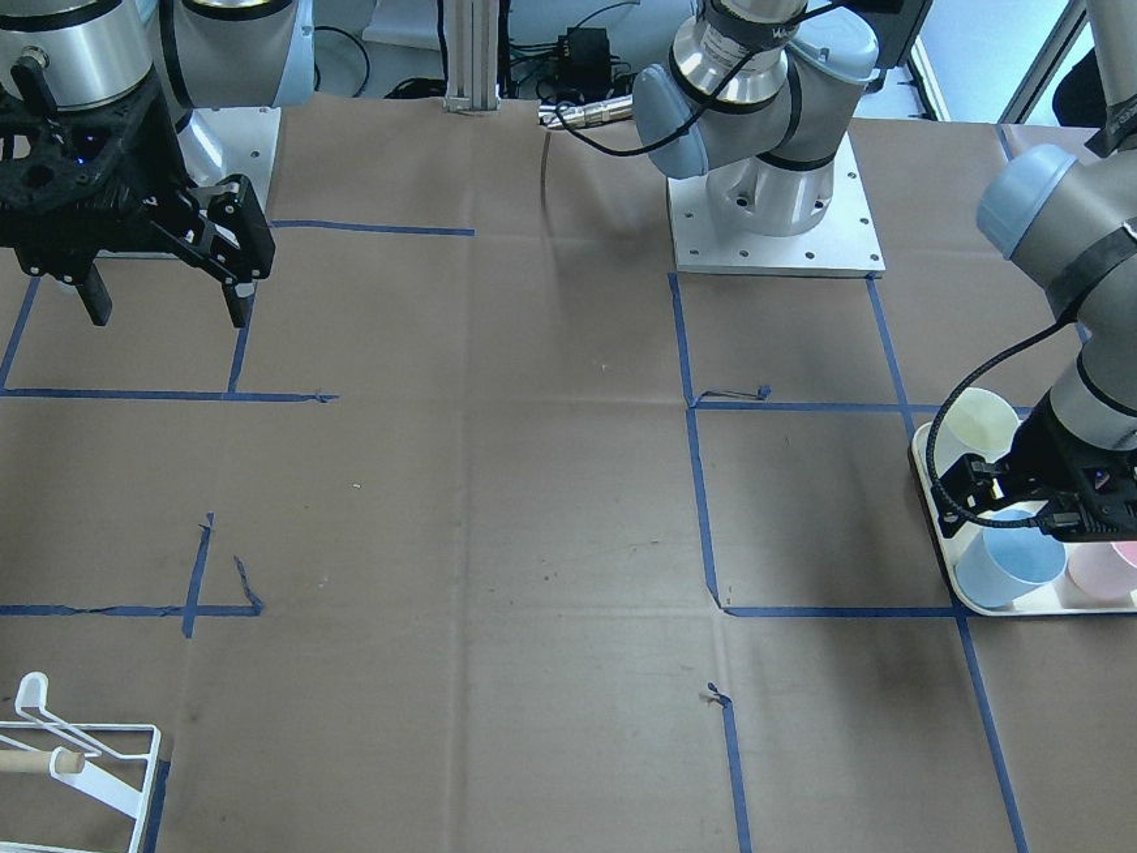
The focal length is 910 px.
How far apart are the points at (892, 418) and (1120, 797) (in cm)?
41.5
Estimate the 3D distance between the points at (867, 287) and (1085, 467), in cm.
46.9
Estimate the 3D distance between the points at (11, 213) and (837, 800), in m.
0.740
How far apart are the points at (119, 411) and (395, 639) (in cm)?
39.0
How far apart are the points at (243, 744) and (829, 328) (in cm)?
76.1
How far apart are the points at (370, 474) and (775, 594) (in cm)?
42.0
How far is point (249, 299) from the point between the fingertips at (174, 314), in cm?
6.1
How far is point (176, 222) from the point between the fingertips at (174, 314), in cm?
8.9
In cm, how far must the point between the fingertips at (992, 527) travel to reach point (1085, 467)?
15.7
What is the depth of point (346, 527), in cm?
89.2
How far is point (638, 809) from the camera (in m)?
0.773
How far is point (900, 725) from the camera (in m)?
0.825
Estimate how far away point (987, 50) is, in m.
2.613
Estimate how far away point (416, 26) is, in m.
2.303
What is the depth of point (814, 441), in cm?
96.6
